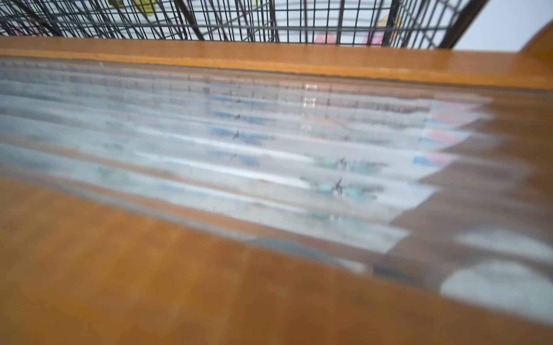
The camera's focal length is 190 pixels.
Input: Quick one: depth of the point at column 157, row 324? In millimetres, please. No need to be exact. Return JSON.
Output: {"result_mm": 64}
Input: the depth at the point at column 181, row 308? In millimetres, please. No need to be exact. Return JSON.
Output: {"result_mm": 67}
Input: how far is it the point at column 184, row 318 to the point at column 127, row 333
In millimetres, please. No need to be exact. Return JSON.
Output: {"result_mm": 18}
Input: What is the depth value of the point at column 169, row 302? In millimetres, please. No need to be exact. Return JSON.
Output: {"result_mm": 68}
